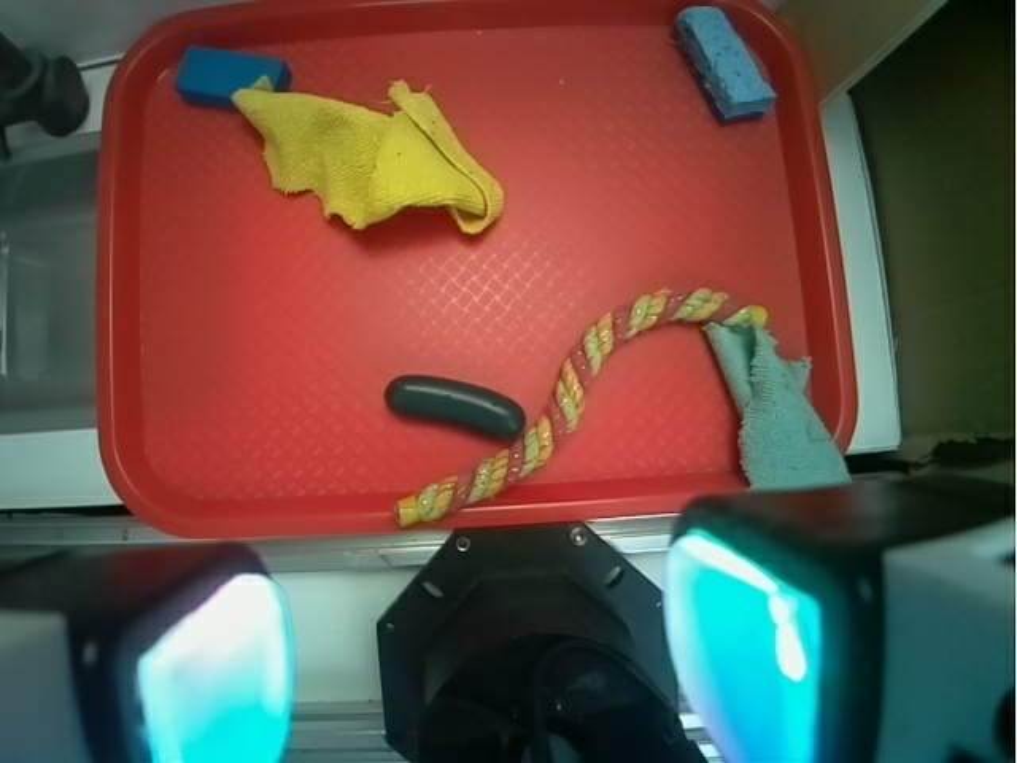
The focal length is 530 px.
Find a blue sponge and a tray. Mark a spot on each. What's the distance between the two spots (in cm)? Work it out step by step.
Blue sponge: pixel (725, 62), depth ≈ 30.5 cm
Tray: pixel (253, 348), depth ≈ 30.8 cm
Difference in the image plane ≈ 33.4 cm
Depth difference = 30.8 - 30.5 = 0.3 cm
Straight-line distance = √(difference in the image plane² + depth difference²) = √(33.4² + 0.3²) = 33.4 cm
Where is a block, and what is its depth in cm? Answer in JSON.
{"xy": [231, 72], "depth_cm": 30.9}
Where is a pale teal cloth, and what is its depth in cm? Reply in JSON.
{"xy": [779, 414], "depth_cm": 29.2}
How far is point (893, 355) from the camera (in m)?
0.324
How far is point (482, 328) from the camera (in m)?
0.311
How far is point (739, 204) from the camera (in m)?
0.317
